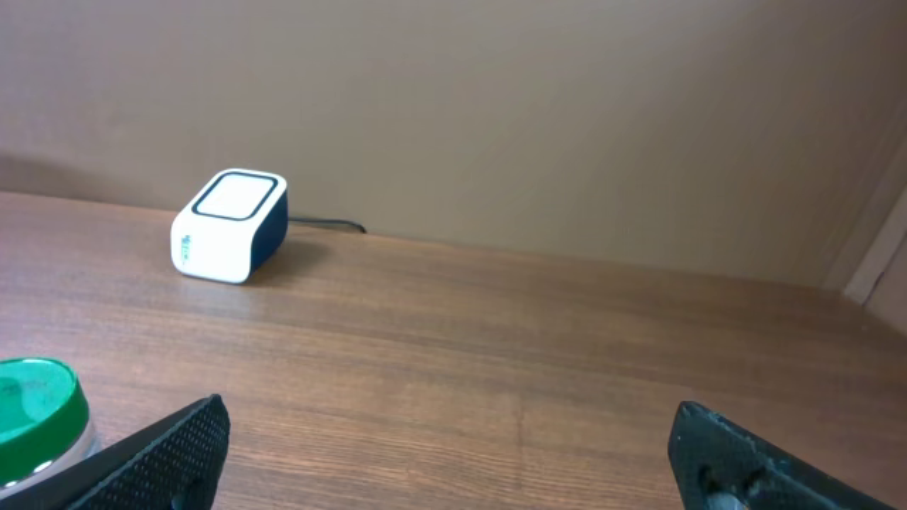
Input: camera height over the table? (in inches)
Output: 10.2
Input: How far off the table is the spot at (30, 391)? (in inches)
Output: 3.3
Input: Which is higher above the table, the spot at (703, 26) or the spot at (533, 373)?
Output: spot at (703, 26)
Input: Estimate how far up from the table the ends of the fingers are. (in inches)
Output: 7.4
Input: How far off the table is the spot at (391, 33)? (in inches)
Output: 10.1
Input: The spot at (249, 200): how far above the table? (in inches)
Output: 2.9
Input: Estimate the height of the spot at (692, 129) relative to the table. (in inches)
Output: 7.6
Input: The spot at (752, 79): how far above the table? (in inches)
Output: 10.1
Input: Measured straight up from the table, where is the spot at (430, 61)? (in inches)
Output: 9.1
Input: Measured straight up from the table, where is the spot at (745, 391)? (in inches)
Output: 0.0
